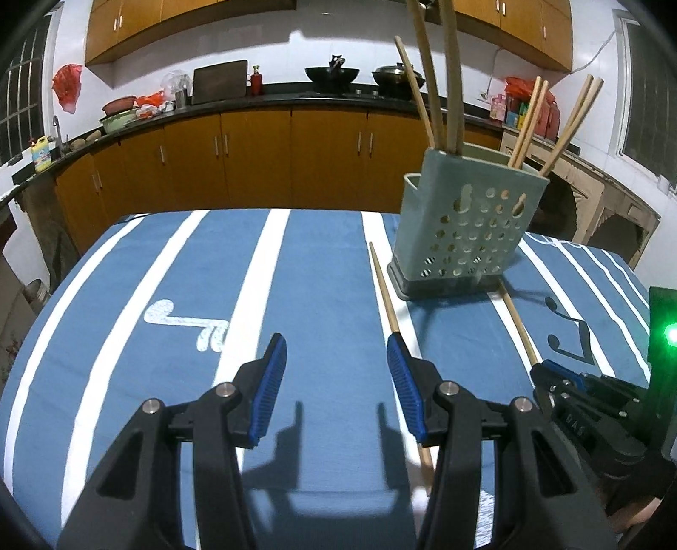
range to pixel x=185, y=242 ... 29.5 cm
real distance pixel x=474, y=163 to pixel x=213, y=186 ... 148.5 cm
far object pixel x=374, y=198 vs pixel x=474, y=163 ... pixel x=374, y=198
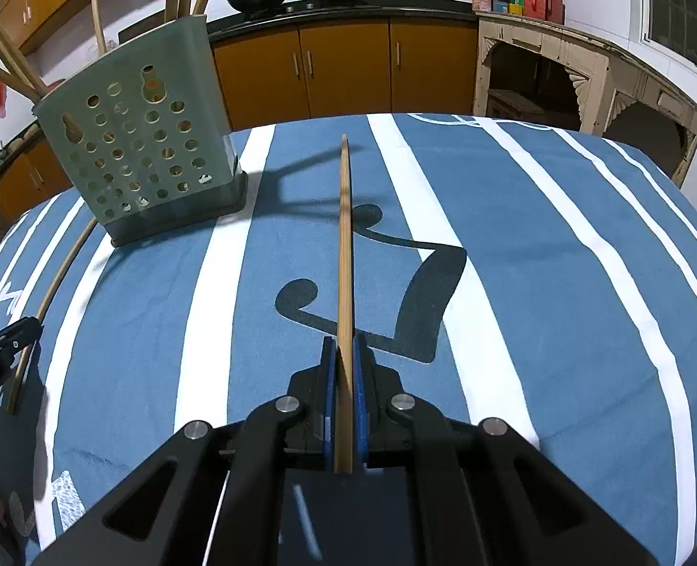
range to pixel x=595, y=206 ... 18.9 cm
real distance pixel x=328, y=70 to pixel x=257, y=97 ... 33.5 cm
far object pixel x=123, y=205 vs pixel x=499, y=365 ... pixel x=123, y=205
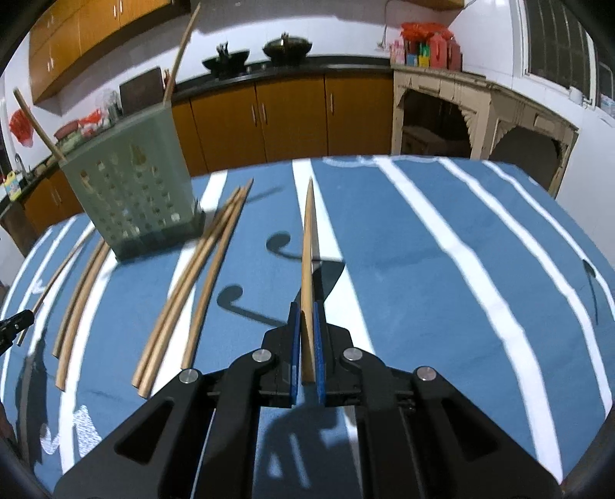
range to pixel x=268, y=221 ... 25.0 cm
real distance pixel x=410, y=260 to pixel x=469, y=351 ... 9.6 cm
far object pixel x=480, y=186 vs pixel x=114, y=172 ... pixel x=480, y=186
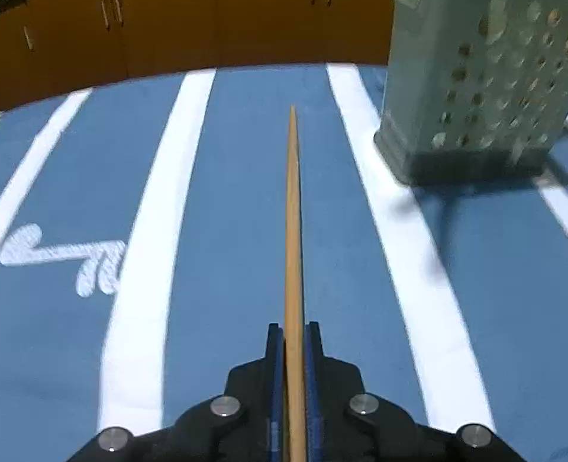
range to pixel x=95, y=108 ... 28.6 cm
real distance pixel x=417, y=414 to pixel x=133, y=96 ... 31.9 cm
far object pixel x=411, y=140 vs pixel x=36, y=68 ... pixel x=36, y=68
